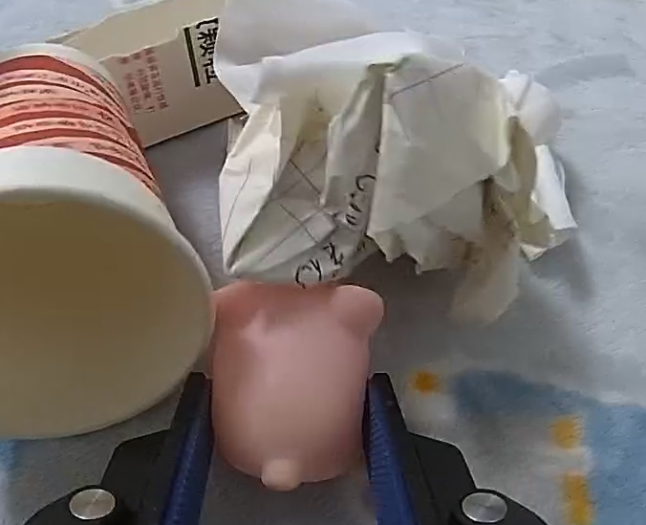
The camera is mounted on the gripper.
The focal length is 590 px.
Let me know whether point (448, 488) is farther from the camera than 2.4in. Reply YES or NO.
YES
Measure the straight-line distance from the crumpled paper at (398, 154) to the pink pig toy at (284, 403).
~1.9in
Between point (519, 448) and the crumpled paper at (398, 154), which is further from where the shot was taken?
Point (519, 448) is the farther one.
At what distance from the camera does point (17, 351) appear?
That's 3.8in.
What's the depth of the pink pig toy at (284, 403) in this frame?
Close to 4.2in.
Find the distance between point (249, 357) and the camera.
Depth: 4.4in.
Under 2in from the camera, point (341, 363)? Reply YES or NO.
NO
Could you estimate how much farther point (327, 235) is from the camera than point (97, 493)?
Around 1.3in, I think.
